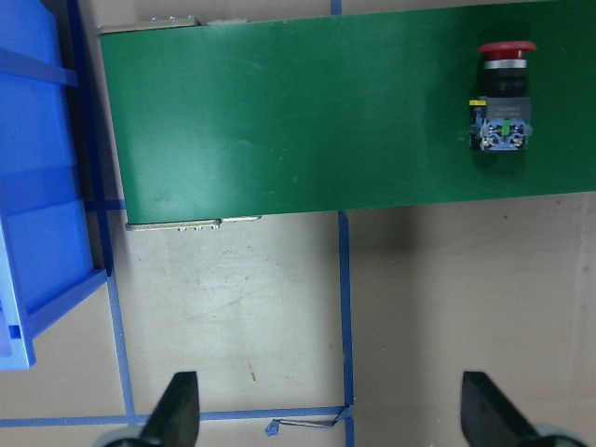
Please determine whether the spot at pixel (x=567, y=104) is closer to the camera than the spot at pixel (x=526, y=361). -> Yes.
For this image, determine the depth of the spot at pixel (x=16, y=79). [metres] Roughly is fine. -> 0.33
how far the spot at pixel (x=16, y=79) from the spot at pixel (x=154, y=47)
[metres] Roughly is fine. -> 0.11
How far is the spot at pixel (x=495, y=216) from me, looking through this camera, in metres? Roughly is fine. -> 0.43
